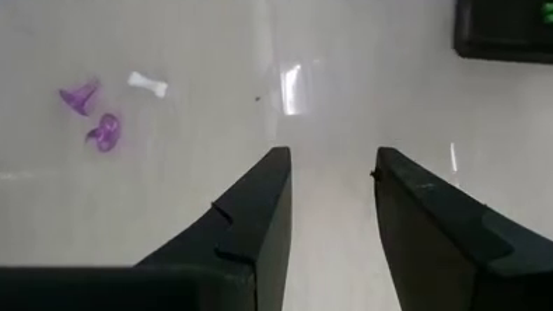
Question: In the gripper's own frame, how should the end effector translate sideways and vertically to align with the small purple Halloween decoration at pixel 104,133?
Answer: 133mm to the left, 66mm down

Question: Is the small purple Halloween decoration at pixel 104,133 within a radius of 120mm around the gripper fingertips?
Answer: no

